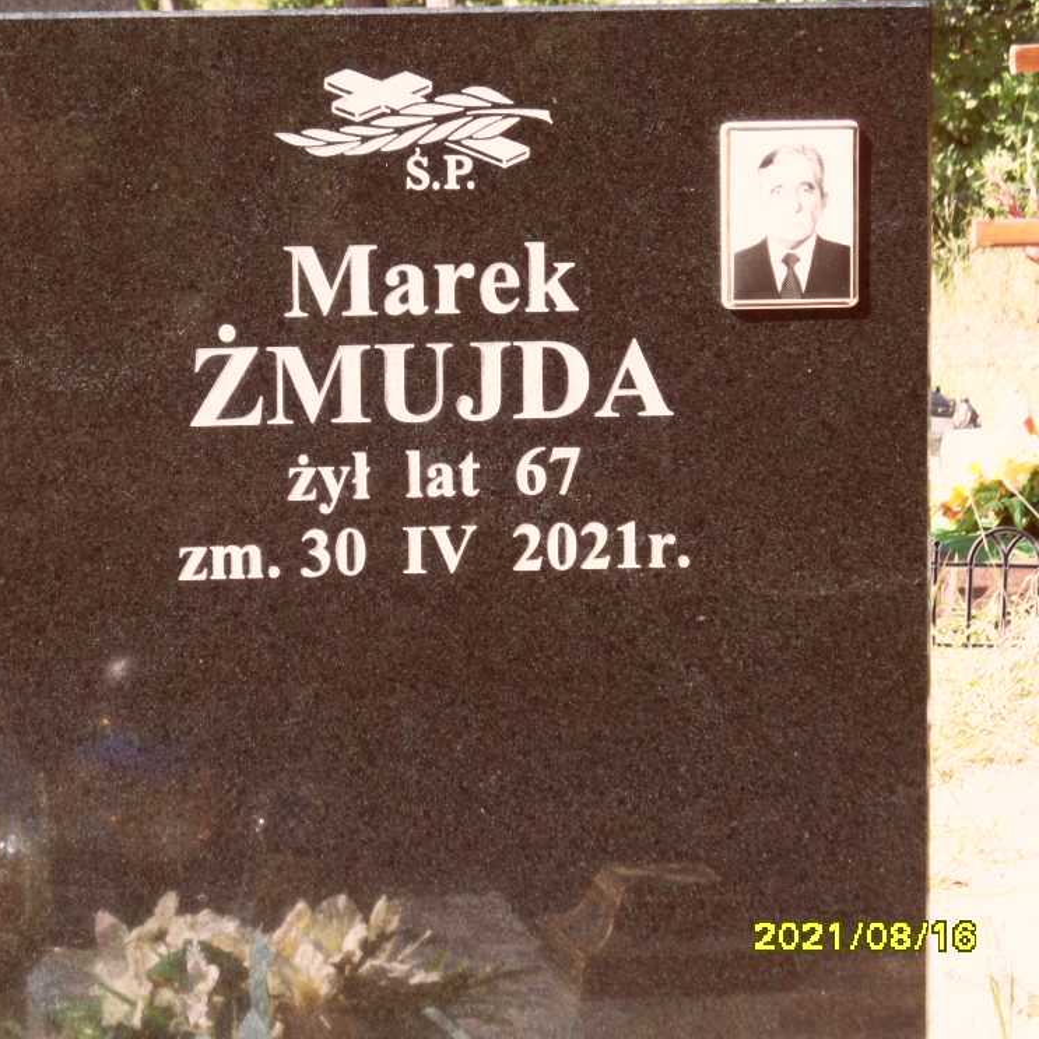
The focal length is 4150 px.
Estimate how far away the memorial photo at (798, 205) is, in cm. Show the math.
Endpoints: (789, 121), (789, 309)
Actual size ≈ 12.2 cm
Apparent size = 309 − 121 = 188 px
Depth = focal length × actual size ÷ apparent size = 4150 × 12.2 ÷ 188 = 269.3 cm
